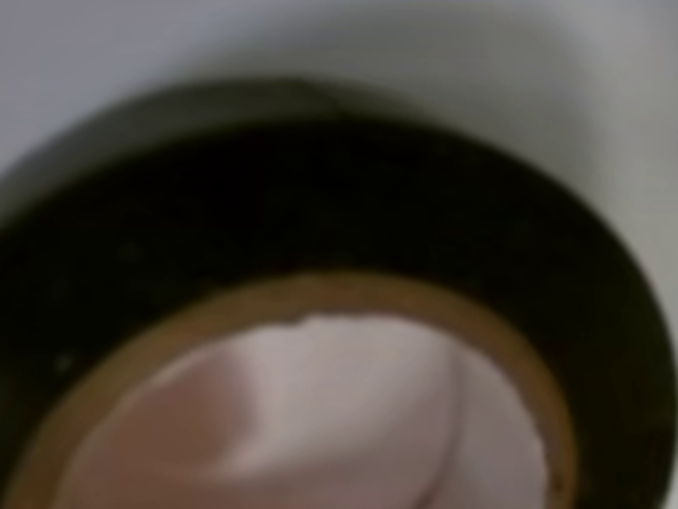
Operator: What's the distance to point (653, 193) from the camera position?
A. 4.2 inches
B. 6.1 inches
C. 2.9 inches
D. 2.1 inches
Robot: C. 2.9 inches
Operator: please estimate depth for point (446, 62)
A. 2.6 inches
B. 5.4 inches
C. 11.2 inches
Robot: A. 2.6 inches
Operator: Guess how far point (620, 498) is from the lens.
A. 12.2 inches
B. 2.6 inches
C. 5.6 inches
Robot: B. 2.6 inches
